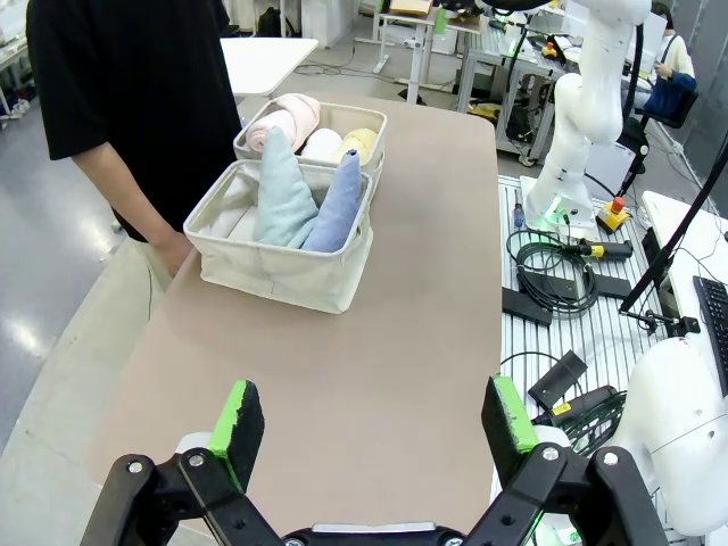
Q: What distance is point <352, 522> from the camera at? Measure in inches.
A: 18.7in.
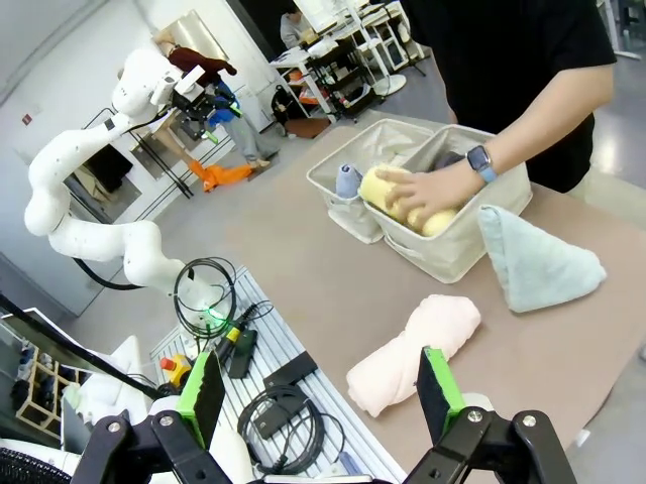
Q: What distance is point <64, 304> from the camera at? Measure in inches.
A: 149.5in.
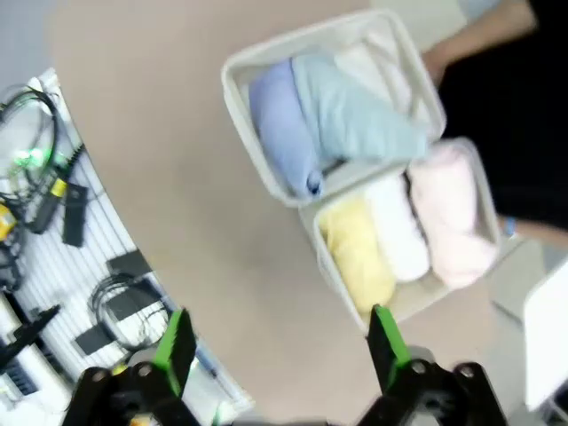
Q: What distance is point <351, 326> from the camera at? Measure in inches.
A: 24.2in.
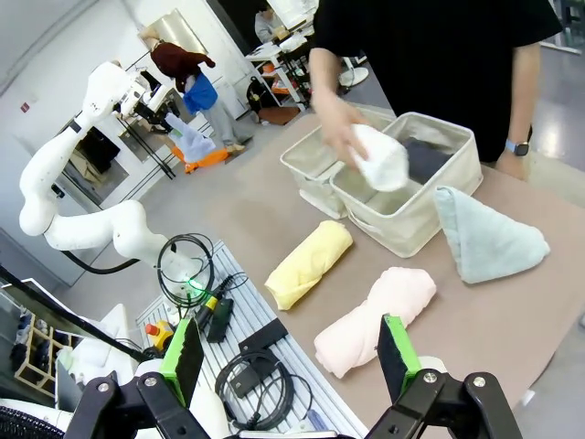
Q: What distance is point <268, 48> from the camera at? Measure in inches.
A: 123.7in.
